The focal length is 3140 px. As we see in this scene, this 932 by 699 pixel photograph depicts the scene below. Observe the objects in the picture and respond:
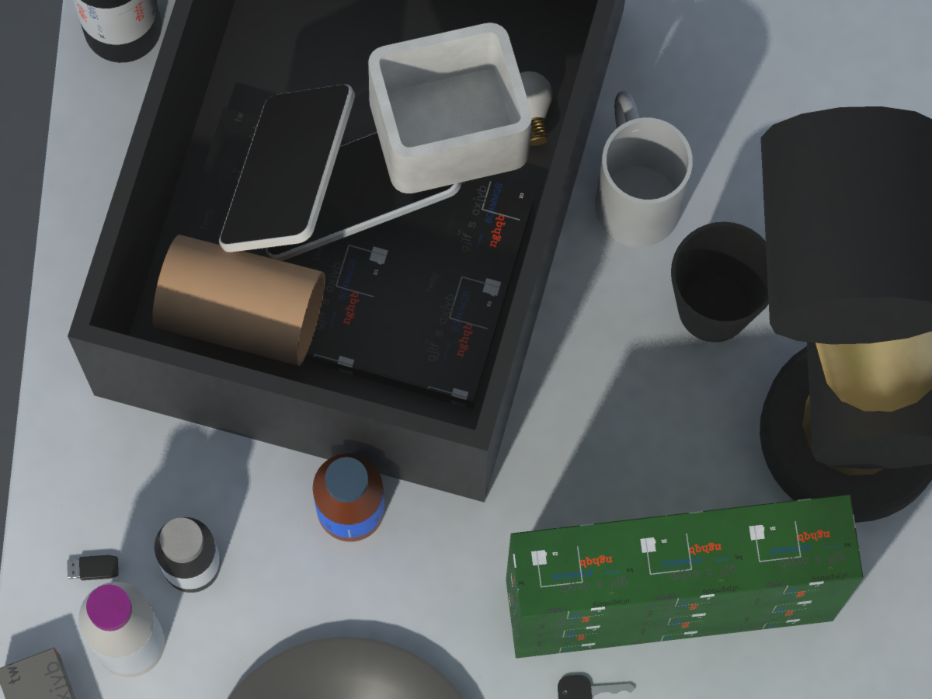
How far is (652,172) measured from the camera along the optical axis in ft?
7.76

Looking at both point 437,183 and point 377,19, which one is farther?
point 377,19

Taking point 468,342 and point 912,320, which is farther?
point 468,342

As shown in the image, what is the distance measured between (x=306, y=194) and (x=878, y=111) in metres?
0.57

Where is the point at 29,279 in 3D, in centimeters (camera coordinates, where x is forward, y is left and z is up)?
(304.6, 42.4, 6.8)

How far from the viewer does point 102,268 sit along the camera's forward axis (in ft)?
7.13

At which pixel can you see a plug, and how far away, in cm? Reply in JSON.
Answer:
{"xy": [93, 568], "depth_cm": 228.3}

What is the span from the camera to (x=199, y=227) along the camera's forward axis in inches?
91.71

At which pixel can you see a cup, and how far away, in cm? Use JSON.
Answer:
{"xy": [720, 279], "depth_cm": 234.5}

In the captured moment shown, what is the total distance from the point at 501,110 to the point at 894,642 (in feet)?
1.58

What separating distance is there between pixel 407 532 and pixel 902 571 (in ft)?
1.19

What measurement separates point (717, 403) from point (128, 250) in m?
0.45

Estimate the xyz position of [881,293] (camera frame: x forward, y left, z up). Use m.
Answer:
(1.747, -0.231, 0.031)

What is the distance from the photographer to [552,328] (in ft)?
7.67

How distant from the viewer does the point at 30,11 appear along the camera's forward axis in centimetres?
311.7

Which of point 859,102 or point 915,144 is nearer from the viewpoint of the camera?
point 915,144

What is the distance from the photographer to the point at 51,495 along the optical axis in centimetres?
230.5

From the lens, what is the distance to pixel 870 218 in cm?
175.8

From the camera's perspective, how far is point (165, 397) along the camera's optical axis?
2.26 metres
